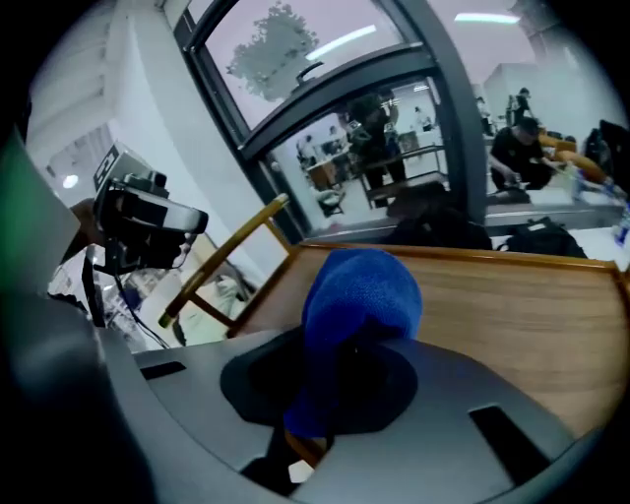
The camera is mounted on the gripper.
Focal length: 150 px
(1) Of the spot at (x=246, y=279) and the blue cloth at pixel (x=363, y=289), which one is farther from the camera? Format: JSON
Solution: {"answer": "spot at (x=246, y=279)"}
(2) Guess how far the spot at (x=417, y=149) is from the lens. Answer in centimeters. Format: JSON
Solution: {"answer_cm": 47.2}
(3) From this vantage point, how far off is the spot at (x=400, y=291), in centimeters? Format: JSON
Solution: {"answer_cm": 7.9}
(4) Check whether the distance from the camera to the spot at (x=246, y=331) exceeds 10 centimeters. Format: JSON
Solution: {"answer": true}
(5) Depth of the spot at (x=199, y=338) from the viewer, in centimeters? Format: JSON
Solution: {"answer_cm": 53.4}
